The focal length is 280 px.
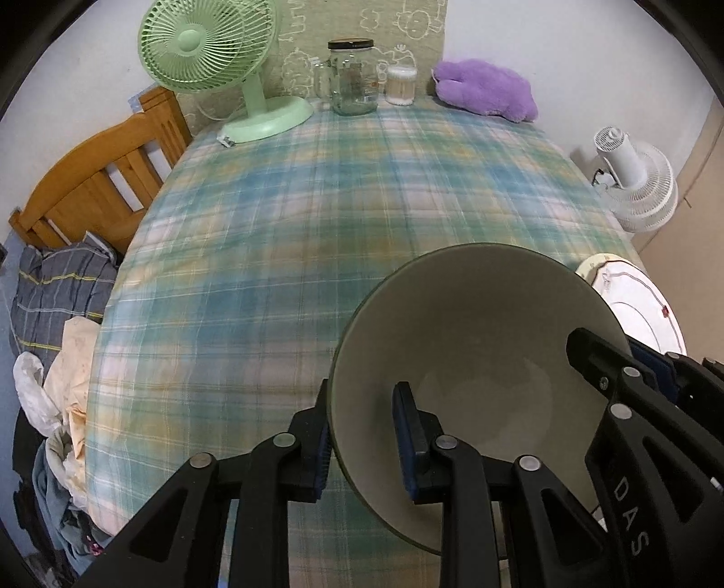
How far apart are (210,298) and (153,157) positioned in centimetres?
58.6

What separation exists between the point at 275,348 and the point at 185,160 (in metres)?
0.402

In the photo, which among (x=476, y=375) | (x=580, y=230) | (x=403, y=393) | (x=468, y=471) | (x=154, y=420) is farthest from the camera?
(x=580, y=230)

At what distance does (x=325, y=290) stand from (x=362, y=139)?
253 mm

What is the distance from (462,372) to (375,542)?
0.419 feet

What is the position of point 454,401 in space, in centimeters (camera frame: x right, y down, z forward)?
(4.8, 4.6, 13.9)

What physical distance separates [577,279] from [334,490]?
18.4cm

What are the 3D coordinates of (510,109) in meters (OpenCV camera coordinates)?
(0.284, -0.403, 0.376)

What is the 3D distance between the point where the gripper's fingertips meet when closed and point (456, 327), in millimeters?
56

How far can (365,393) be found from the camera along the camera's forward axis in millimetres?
107

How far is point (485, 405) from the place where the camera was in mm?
136

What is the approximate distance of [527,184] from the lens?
0.966ft

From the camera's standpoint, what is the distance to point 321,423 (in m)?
0.086

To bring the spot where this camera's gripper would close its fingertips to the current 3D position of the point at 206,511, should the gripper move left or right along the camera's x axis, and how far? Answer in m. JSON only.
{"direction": "left", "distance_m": 0.038}

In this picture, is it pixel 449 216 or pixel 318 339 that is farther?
pixel 449 216

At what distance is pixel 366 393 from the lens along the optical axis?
0.108 meters

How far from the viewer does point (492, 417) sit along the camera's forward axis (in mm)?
133

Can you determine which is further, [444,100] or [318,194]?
[444,100]

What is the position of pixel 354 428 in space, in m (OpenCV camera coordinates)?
(-0.004, 0.041, 0.095)

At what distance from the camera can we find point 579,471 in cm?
8.0

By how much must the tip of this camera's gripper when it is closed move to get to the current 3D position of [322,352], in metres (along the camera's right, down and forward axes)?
(-0.031, -0.008, 0.068)

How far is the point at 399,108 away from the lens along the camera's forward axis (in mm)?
392

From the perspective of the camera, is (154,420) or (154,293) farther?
(154,293)

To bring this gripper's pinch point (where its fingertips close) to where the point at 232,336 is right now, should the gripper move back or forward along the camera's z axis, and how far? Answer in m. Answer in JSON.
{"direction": "forward", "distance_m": 0.074}

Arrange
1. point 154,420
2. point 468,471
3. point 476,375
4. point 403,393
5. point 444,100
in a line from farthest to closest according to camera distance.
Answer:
point 444,100
point 154,420
point 476,375
point 403,393
point 468,471

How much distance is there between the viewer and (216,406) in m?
0.180

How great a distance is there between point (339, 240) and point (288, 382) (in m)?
0.133
